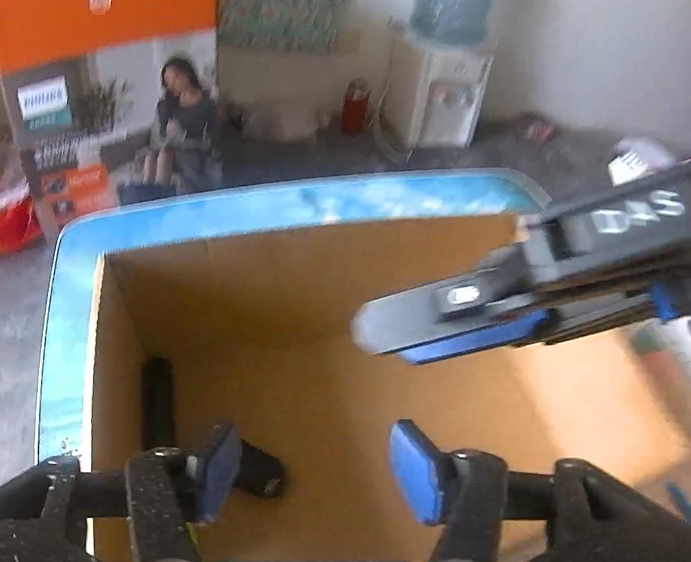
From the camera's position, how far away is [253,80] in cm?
158.6

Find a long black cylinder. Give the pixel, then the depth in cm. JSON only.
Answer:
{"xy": [157, 401], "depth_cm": 32.5}

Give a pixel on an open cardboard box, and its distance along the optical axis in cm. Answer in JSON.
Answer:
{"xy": [442, 381], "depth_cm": 38.2}

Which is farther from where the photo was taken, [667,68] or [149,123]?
[667,68]

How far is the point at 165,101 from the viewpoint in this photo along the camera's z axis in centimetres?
92.5

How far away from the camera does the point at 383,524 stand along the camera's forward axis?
29.2cm

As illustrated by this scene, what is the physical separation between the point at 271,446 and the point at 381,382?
0.102 metres

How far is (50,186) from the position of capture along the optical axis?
92.5 cm

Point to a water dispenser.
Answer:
[448,69]

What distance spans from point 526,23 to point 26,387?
2045 mm

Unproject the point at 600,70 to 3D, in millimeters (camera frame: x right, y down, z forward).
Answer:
(1182, -985, 1864)

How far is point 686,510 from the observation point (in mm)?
307

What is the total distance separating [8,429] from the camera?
2.508 feet

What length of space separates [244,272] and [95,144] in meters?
0.793

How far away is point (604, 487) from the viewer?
80 millimetres

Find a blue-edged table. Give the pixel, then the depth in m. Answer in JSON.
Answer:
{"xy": [71, 290], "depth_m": 0.414}

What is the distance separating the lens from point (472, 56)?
1.475 metres

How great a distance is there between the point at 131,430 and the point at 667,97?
9.229 ft

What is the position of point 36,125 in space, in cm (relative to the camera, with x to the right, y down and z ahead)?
(-62.7, -33.5, 81.7)

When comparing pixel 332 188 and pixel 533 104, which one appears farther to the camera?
pixel 533 104

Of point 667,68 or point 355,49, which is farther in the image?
point 667,68
